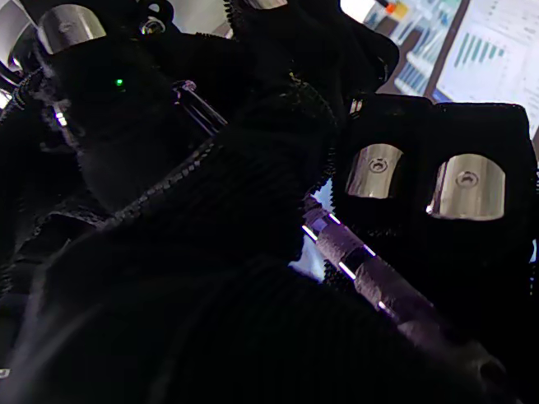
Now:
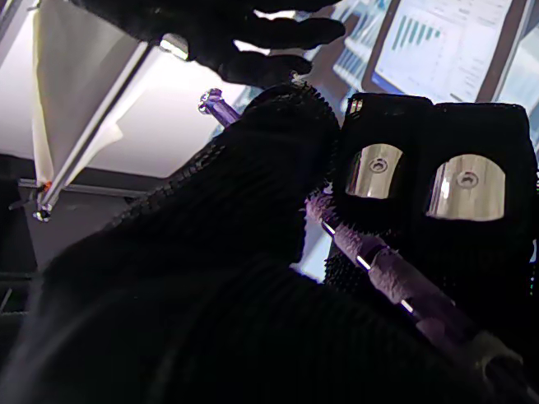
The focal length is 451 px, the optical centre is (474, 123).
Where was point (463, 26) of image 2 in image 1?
[528, 46]
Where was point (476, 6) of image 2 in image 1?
out of view
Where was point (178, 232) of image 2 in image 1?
on the gripper
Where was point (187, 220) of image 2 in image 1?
on the gripper
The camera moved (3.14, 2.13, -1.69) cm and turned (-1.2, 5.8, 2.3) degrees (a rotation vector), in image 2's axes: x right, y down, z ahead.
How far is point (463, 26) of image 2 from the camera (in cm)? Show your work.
Same point in image 1: (528, 46)
Lens distortion: small
Corrected for the turn = (528, 46) rotated by (1.2, -5.8, -2.3) degrees = (479, 36)
Parallax in x = 479 − 463 = 16 px
Pixels from centre = 479 − 474 = 5 px
Depth = (focal length × move right − pixels from centre × move ahead) ÷ parallax = (451 × 3.14 − 5 × (-1.69)) ÷ 16 = (1416.14 − (-8.45)) ÷ 16 = 1424.59 ÷ 16 = 89.0 cm
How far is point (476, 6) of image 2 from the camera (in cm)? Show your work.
Same point in image 1: out of view, so can't triangulate
Depth by eye ≈ 88.2 cm
